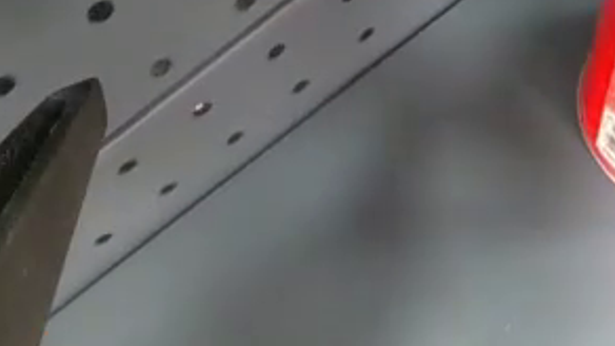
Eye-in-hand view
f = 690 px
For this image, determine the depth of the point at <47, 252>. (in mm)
102 millimeters
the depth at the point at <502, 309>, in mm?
184 millimeters
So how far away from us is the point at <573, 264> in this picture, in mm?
182 millimeters
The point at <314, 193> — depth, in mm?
208 millimeters
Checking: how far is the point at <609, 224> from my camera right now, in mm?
183 millimeters
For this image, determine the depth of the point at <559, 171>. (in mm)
190 millimeters
